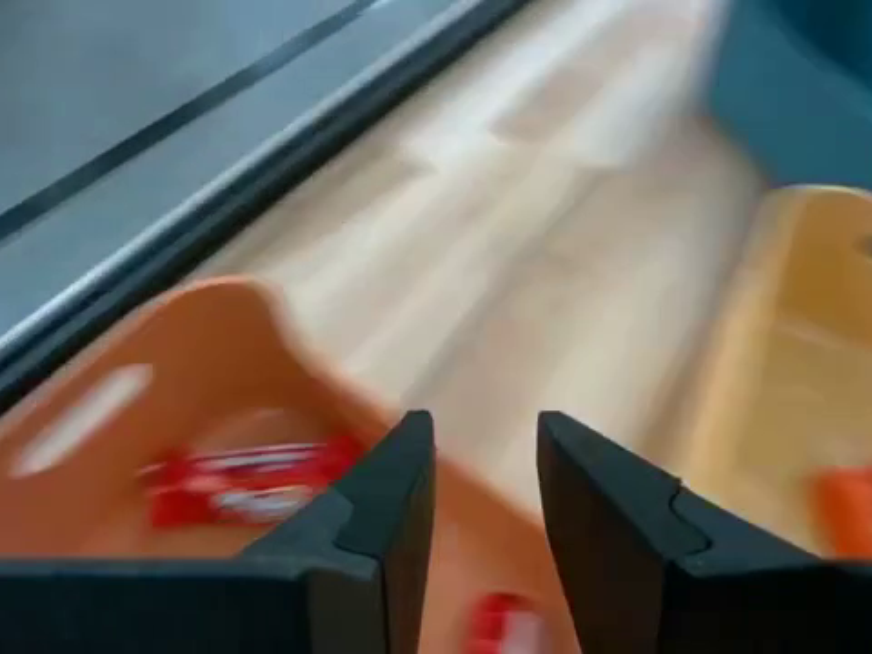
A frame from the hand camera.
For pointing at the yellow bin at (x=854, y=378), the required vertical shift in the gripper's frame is down.
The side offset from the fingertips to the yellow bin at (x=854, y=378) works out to 19.8 cm to the right.
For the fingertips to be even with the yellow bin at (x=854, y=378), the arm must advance 16.9 cm.
